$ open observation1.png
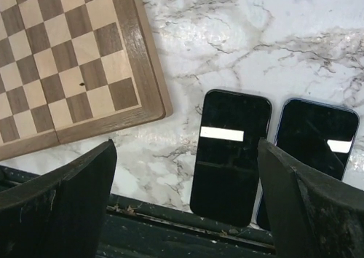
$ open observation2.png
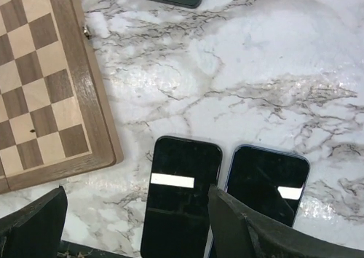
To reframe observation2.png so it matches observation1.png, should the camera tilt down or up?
down

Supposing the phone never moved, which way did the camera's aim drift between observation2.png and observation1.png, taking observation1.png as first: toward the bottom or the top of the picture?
the top

